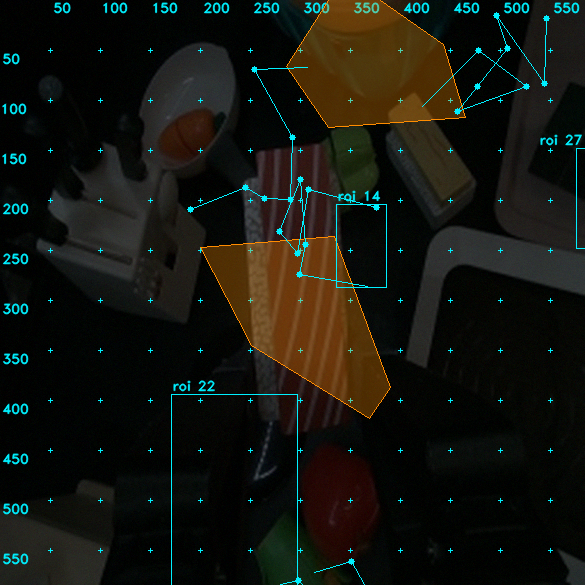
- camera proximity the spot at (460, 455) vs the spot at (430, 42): The spot at (460, 455).
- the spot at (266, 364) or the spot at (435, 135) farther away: The spot at (435, 135).
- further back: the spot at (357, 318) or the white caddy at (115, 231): The spot at (357, 318).
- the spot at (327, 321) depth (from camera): 12 centimeters.
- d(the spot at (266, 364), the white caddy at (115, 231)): 17 centimeters.
